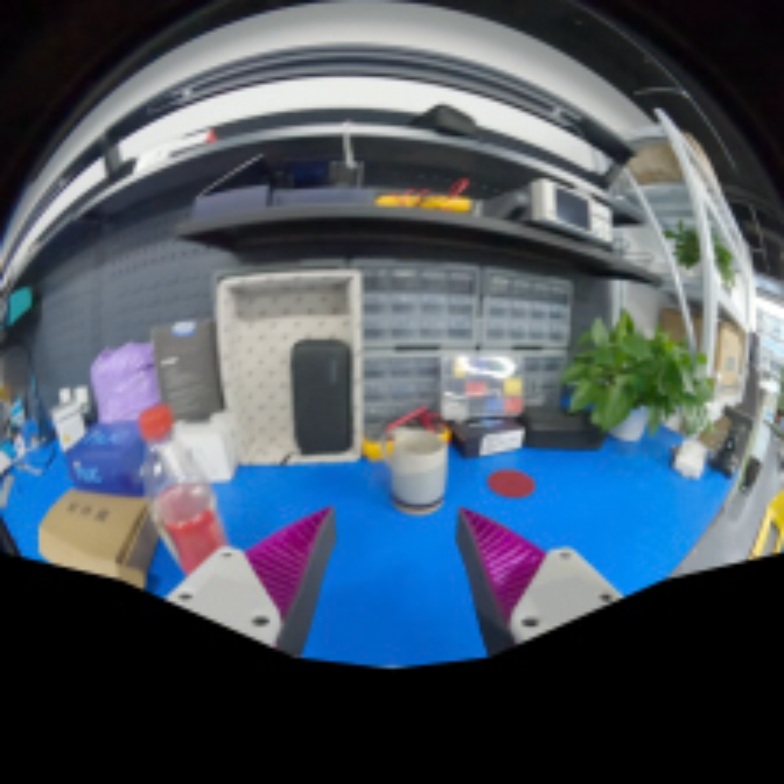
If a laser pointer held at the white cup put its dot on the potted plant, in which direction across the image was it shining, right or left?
right
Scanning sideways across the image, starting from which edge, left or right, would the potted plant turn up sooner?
right
